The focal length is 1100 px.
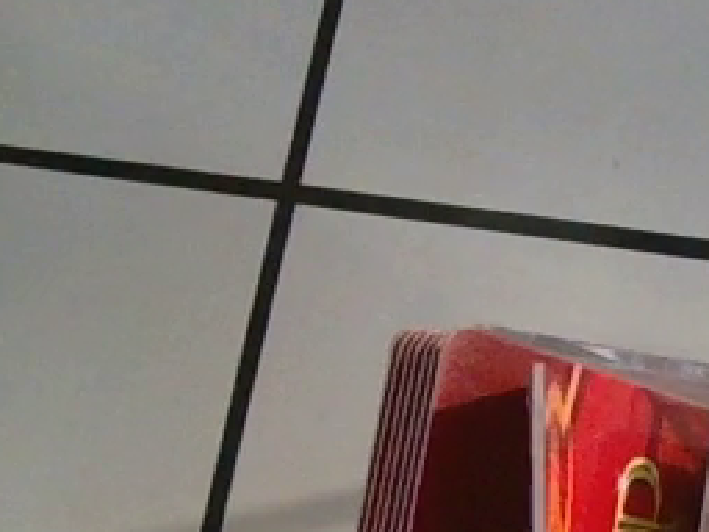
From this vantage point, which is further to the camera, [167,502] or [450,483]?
[167,502]

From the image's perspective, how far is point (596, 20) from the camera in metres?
0.207

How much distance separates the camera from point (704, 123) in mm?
195

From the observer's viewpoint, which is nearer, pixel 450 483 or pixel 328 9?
pixel 450 483

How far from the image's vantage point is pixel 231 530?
7.84 inches

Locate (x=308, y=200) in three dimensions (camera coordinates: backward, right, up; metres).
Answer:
(-0.213, -0.008, 0.012)

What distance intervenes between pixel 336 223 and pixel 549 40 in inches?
2.07

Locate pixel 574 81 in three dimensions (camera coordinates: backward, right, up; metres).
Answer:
(-0.205, 0.041, 0.034)

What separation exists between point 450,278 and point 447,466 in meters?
0.088

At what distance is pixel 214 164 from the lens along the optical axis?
22.1 centimetres

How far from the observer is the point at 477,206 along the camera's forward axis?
0.667 feet

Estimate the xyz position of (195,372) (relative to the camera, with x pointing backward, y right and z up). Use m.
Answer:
(-0.210, -0.029, -0.020)

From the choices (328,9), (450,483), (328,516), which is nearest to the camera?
(450,483)

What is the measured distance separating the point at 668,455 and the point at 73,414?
129 millimetres

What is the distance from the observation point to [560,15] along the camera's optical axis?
0.687 feet

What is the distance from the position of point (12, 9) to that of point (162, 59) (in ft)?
0.120

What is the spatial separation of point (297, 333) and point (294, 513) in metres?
0.033

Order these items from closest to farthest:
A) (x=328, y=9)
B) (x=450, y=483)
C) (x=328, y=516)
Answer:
(x=450, y=483) < (x=328, y=516) < (x=328, y=9)

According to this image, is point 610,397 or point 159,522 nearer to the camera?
point 610,397

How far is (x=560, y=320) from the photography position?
0.192 meters

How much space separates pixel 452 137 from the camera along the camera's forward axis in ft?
0.685

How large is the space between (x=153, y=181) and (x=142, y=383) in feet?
0.131

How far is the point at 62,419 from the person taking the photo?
21.5cm
